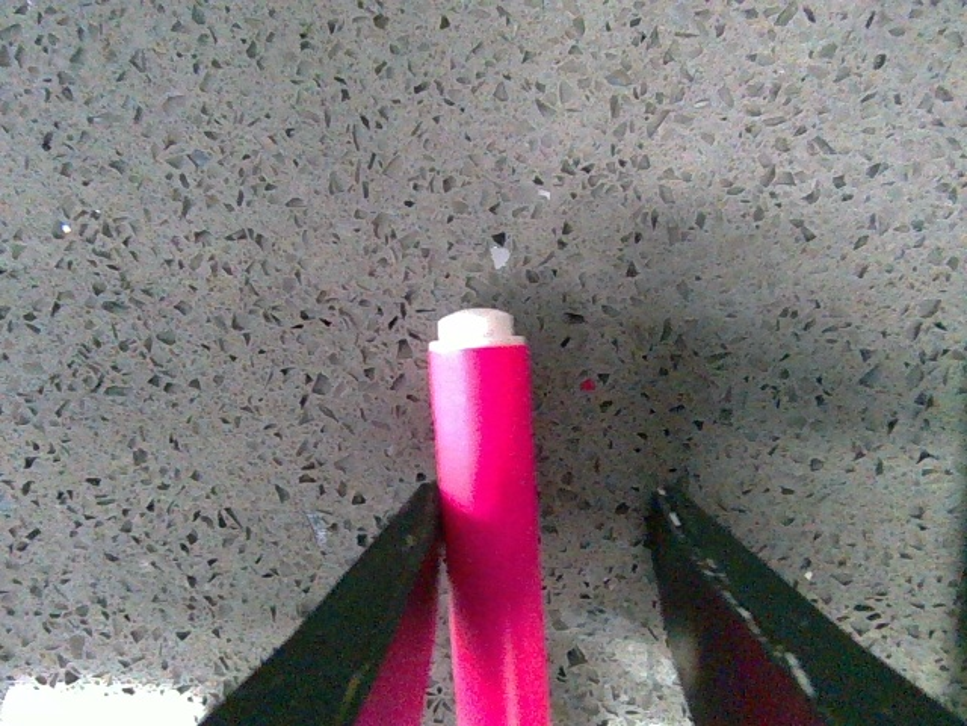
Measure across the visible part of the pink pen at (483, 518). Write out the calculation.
Actual size ≈ 1.3 cm
Opposite edges: (443, 521), (536, 515)
Apparent size = √((536 − 443)² + (521 − 515)²) = 93 px
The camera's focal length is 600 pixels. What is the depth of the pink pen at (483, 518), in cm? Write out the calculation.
Distance = focal length × actual size ÷ apparent size = 600 × 1.3 ÷ 93 = 8.4 cm
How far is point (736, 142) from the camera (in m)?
0.098
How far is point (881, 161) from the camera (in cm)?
9.7
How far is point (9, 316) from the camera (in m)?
0.103
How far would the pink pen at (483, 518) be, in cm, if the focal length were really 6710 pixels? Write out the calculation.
Distance = focal length × actual size ÷ apparent size = 6710 × 1.3 ÷ 93 = 93.8 cm
